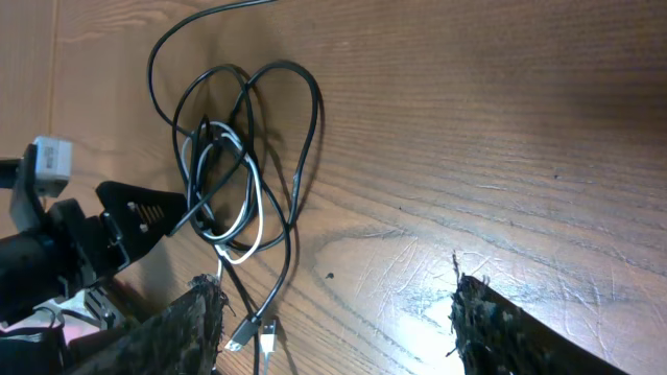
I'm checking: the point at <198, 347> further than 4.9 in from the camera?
No.
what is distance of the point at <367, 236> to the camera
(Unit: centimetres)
About 24.2 cm.
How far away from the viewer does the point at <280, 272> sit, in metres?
About 0.297 m.
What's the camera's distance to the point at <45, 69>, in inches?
About 28.5 in.
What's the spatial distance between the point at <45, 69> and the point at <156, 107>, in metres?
About 0.516 m.
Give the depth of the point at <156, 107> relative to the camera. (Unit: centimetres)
About 43.6 cm.
